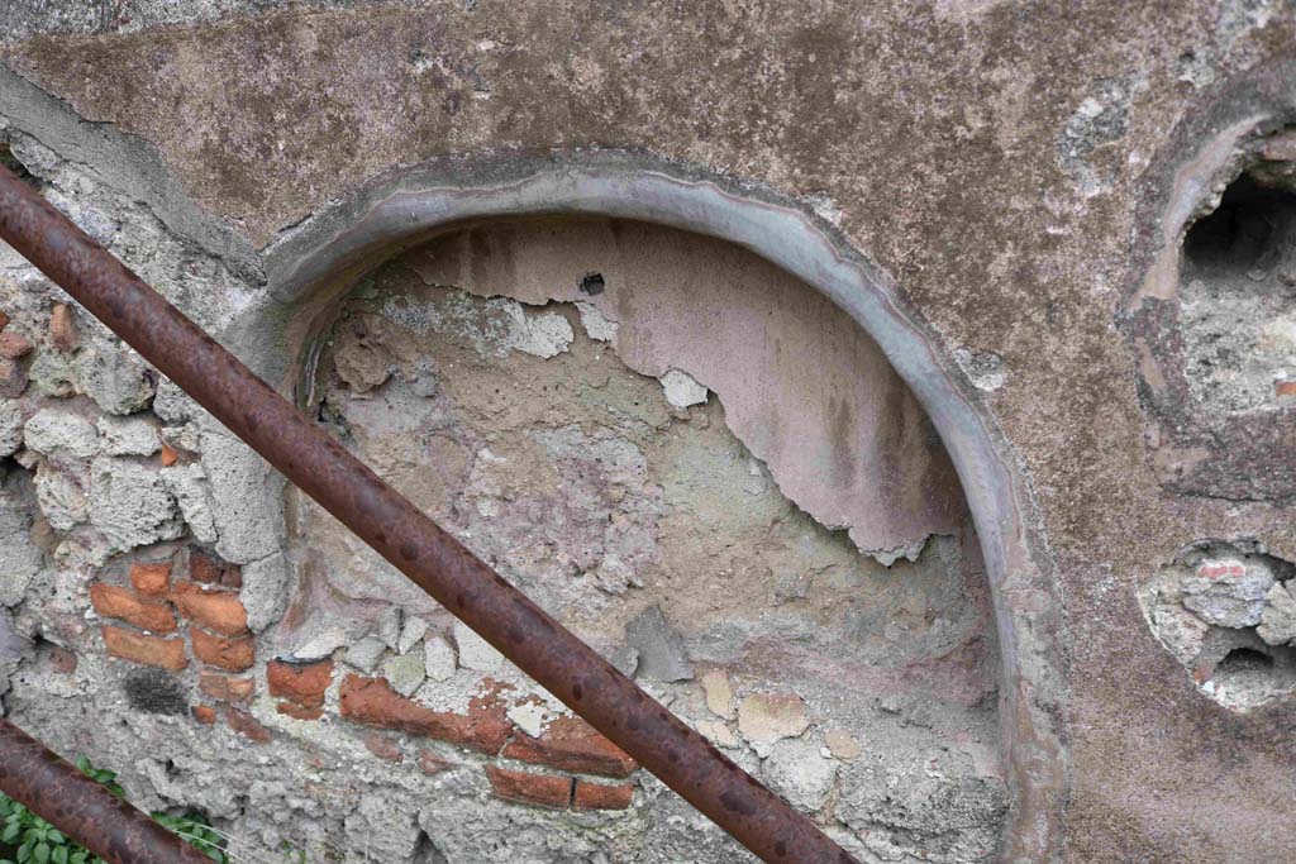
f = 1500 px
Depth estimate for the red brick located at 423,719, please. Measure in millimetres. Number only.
1987
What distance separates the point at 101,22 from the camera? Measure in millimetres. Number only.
1794
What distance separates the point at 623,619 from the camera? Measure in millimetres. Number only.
2008
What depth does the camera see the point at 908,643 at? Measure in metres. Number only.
1.906
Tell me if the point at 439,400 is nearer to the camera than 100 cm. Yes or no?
no
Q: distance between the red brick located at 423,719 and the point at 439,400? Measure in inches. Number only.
16.7
